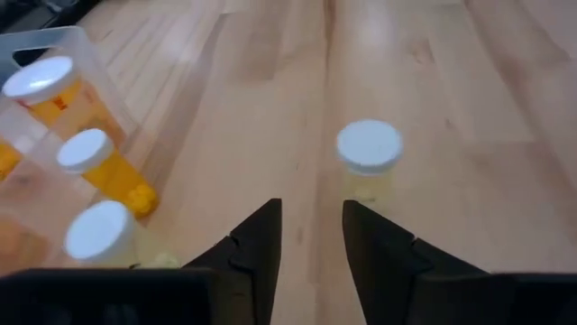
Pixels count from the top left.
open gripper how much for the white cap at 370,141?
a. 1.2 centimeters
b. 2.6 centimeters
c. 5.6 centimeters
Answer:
b
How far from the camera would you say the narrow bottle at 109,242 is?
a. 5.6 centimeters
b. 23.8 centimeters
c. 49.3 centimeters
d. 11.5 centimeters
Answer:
d
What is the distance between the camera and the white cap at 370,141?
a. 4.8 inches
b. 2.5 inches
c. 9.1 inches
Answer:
a
